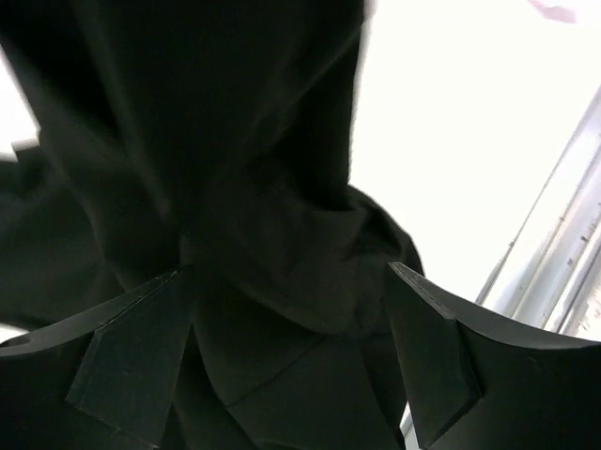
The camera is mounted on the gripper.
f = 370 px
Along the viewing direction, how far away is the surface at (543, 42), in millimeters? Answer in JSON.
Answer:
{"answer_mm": 360}
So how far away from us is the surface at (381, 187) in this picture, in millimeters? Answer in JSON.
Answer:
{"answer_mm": 333}
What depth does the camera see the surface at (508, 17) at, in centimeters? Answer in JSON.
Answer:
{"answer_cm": 36.4}
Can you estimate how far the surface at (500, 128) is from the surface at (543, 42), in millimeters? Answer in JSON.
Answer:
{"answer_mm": 105}
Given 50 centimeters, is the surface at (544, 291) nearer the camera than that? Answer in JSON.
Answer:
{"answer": true}
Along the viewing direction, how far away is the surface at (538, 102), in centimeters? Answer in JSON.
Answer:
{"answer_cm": 35.0}
